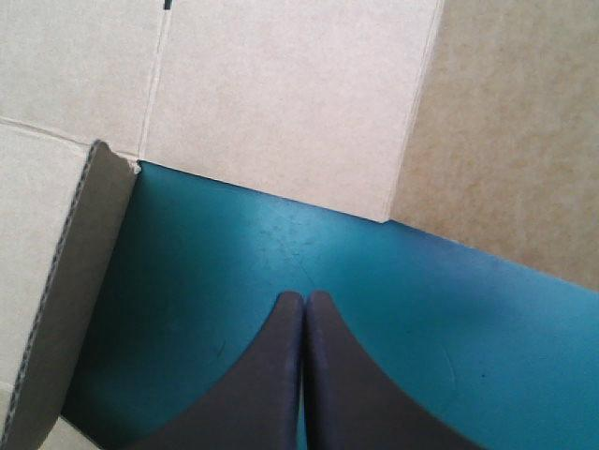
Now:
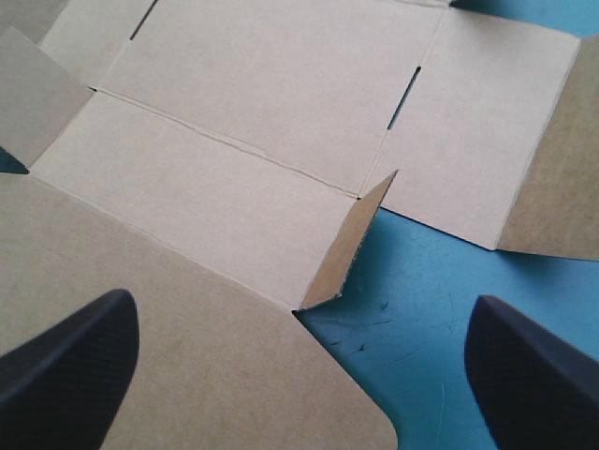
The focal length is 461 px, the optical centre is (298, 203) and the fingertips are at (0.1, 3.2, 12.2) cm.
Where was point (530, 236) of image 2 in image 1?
[445, 200]
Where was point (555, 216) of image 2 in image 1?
[489, 157]
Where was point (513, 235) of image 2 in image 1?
[415, 197]
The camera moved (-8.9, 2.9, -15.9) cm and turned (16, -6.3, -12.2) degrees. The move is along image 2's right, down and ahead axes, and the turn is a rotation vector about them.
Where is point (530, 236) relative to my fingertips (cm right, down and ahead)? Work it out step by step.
Match in image 1: (445, 200)
Lens distortion: small
Without the rotation = (445, 200) rotated by (-16, 6.3, 12.2) degrees = (494, 375)
Disparity in y = 375 - 236 = 139 px
Pixels from centre = 375 - 203 = 172 px
Depth = (focal length · move down - pixels from centre · move ahead) / disparity = (461 · 2.9 - 172 · (-15.9)) / 139 = (1336.9 - (-2734.8)) / 139 = 4071.7 / 139 = 29.3 cm
Right of the camera = (x - centre x) · depth / focal length = (530 - 298) · 29.3 / 461 = 14.7 cm
Down from the camera = (y - centre y) · depth / focal length = (236 - 203) · 29.3 / 461 = 2.1 cm
From the fingertips = (right, down, depth) - fingertips = (14.7, 2.1, 29.3) - (0.1, 3.2, 12.2) = (14.6, -1.1, 17.1) cm
Between the fingers? no
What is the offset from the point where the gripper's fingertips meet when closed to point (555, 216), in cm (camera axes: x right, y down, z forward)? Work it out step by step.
Match in image 1: (489, 157)
Lens distortion: small
Without the rotation = (489, 157) rotated by (-16, 6.3, 12.2) degrees = (549, 338)
Disparity in y = 338 - 216 = 122 px
Pixels from centre = 338 - 203 = 135 px
Depth = (focal length · move down - pixels from centre · move ahead) / disparity = (461 · 2.9 - 135 · (-15.9)) / 122 = (1336.9 - (-2146.5)) / 122 = 3483.4 / 122 = 28.6 cm
Right of the camera = (x - centre x) · depth / focal length = (555 - 298) · 28.6 / 461 = 15.9 cm
Down from the camera = (y - centre y) · depth / focal length = (216 - 203) · 28.6 / 461 = 0.8 cm
From the fingertips = (right, down, depth) - fingertips = (15.9, 0.8, 28.6) - (0.1, 3.2, 12.2) = (15.8, -2.4, 16.4) cm
Between the fingers? no
